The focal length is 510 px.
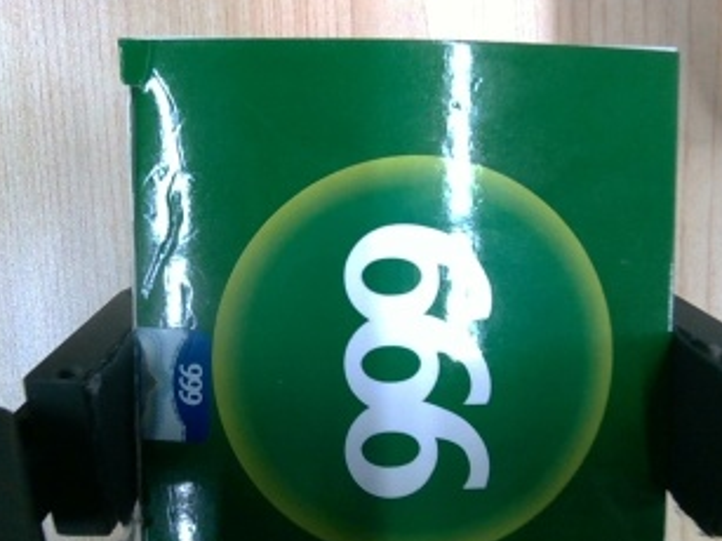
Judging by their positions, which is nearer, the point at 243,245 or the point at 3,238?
the point at 243,245

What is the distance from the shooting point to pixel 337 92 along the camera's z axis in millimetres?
70

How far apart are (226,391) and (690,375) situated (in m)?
0.066

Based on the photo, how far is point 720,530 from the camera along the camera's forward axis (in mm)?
70

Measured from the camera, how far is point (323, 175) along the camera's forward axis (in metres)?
0.071

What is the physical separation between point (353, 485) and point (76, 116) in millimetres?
121

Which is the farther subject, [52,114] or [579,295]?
[52,114]

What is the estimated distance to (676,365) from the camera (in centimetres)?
7.5

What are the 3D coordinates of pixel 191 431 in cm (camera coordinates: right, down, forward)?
(-2.4, 2.3, 7.3)

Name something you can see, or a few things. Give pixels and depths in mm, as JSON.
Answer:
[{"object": "green box", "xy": [403, 285], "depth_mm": 72}]

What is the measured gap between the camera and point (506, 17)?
145 mm

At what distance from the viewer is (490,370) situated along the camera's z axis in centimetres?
7.4

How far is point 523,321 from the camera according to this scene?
7.4 cm

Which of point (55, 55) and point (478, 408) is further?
point (55, 55)

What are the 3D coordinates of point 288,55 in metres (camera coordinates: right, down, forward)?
(-0.010, -0.029, 0.069)

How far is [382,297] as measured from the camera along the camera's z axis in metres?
0.072

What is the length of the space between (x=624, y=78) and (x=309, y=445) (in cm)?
6.8

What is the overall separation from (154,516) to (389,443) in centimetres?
3.6
